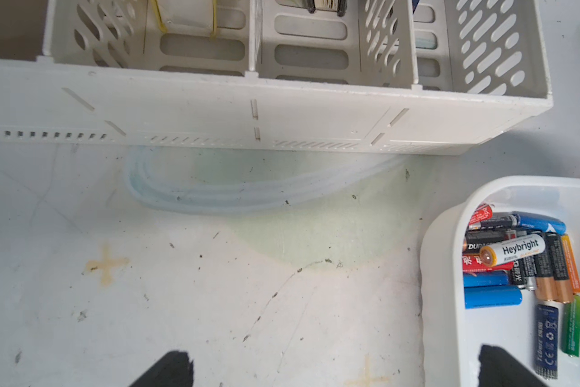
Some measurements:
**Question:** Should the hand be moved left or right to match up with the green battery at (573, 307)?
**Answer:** Right

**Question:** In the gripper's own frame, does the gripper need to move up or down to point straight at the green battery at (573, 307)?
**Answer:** Down

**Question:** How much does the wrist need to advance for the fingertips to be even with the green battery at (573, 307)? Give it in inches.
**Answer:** Roughly 4.2 inches

